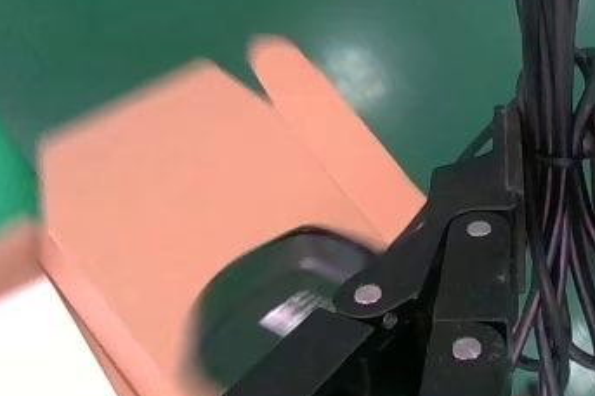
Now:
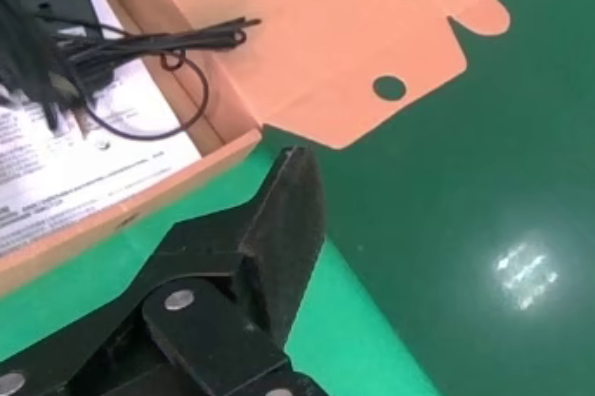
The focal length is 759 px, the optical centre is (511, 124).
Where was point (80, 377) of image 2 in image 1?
on the gripper
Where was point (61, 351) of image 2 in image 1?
on the gripper
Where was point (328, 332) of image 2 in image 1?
out of view
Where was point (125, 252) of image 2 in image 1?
out of view
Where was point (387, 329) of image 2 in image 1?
out of view
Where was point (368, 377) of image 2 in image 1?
out of view
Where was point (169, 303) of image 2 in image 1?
on the gripper
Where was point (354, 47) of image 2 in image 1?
hidden
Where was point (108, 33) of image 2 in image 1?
out of view
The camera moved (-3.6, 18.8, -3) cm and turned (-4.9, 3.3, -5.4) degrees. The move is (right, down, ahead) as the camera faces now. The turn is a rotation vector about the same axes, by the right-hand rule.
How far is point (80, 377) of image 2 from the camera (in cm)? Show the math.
In image 1: it moves with the camera, so can't triangulate
Depth: about 8.8 cm
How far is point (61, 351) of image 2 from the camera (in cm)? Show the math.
In image 1: it moves with the camera, so can't triangulate
Depth: about 9.2 cm
